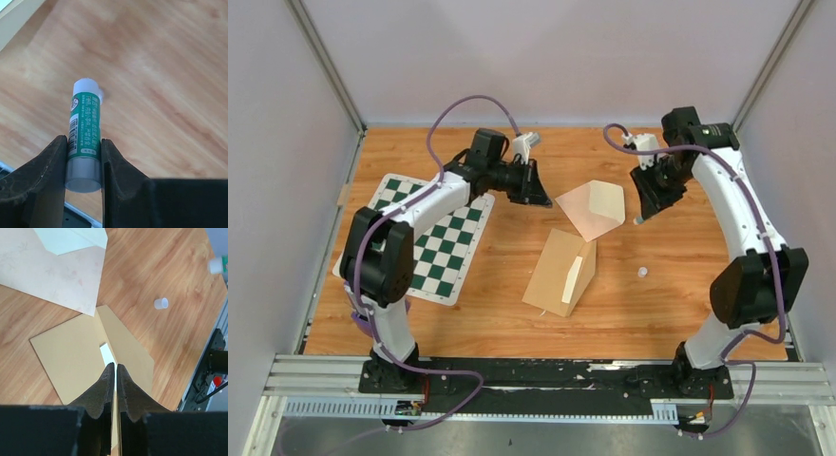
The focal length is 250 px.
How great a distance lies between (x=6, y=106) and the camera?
0.354 meters

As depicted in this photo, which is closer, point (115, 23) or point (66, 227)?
point (115, 23)

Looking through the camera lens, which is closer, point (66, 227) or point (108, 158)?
point (108, 158)

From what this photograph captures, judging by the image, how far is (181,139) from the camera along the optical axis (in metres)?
0.363

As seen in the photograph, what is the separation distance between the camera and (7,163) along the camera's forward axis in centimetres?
41.1

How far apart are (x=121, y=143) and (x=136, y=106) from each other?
6.5cm

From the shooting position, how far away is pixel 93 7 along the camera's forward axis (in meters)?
0.280

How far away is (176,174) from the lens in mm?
396

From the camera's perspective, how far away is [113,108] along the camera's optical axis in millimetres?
344

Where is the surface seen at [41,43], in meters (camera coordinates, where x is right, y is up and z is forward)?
(-0.091, 0.089, 0.304)

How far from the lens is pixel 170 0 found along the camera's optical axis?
0.273 m

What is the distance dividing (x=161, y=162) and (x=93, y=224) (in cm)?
19.6

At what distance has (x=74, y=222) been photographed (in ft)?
1.515

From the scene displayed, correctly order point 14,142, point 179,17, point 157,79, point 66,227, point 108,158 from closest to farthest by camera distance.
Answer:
point 108,158 < point 179,17 < point 157,79 < point 14,142 < point 66,227

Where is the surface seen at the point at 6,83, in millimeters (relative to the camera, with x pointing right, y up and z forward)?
(-151, 42, 336)

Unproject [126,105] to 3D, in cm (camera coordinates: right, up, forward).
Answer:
(1.6, 1.1, 34.1)

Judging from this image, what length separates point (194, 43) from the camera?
0.295 metres

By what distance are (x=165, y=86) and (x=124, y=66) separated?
58mm

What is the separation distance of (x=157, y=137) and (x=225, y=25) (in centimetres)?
16.7

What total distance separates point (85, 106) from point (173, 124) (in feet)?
0.735

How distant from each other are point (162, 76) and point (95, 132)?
0.650 feet

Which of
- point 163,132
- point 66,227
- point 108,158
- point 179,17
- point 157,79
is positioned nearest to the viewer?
point 108,158

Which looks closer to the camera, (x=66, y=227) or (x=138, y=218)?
(x=138, y=218)
